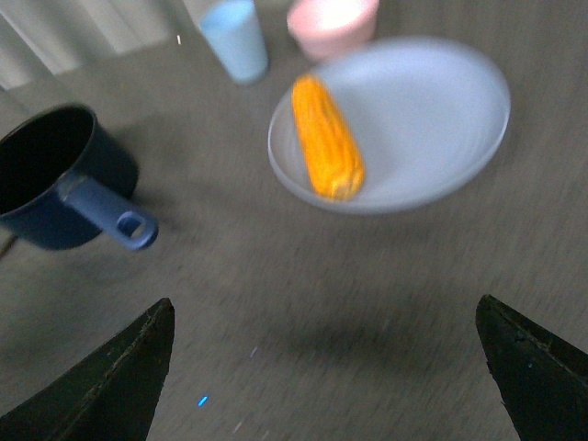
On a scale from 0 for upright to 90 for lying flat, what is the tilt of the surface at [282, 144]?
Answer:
57°
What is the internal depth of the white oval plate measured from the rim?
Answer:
2 cm
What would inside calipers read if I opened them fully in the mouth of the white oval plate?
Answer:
21 cm
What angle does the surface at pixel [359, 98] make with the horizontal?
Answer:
1°
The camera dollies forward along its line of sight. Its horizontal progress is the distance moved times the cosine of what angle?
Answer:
51°
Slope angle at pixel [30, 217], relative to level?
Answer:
87°
